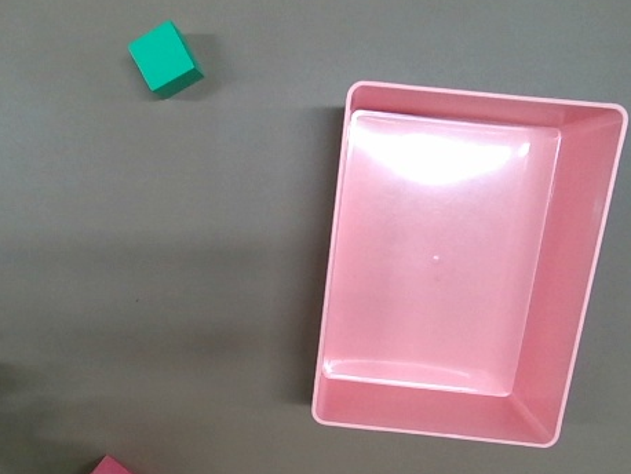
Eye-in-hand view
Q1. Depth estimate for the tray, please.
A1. 490 mm

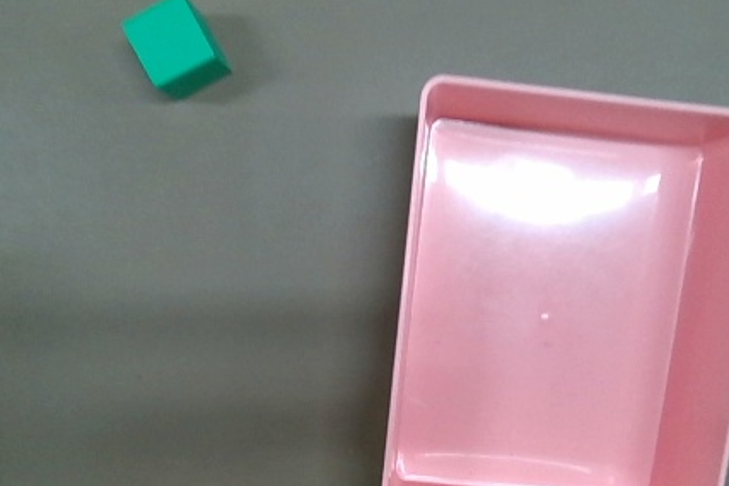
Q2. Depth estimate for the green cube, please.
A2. 457 mm

